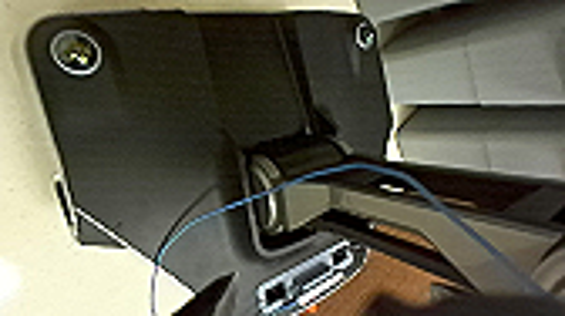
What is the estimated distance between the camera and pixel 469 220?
256 millimetres

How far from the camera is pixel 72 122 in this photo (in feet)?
1.303

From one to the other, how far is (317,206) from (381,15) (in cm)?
84.7

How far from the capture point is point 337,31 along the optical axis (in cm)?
63.2

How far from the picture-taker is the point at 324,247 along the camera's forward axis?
0.607 m

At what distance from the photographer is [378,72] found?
0.694 m

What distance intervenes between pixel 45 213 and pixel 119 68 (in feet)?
1.339

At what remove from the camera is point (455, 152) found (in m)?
1.027

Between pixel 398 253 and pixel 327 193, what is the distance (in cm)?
10.5

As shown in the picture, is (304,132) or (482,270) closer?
(482,270)

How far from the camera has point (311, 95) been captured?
23.33 inches

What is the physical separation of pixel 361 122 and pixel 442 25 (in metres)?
0.558

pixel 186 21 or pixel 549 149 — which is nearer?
pixel 186 21

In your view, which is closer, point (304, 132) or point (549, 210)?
point (549, 210)

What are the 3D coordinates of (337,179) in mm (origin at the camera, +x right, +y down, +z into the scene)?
(69, 27, 381)

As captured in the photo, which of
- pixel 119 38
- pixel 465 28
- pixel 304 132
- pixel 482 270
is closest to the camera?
pixel 482 270

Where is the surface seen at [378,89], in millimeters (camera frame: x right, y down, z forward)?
(218, -158, 696)

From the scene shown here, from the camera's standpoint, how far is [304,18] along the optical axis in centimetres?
58.8

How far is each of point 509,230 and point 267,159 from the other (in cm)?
30.5

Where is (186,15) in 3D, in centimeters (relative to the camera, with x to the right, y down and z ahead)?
(-14.6, -21.9, 46.6)

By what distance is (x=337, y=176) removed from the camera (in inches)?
15.40

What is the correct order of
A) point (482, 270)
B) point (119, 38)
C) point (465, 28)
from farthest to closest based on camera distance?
point (465, 28), point (119, 38), point (482, 270)

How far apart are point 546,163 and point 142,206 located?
0.984 meters
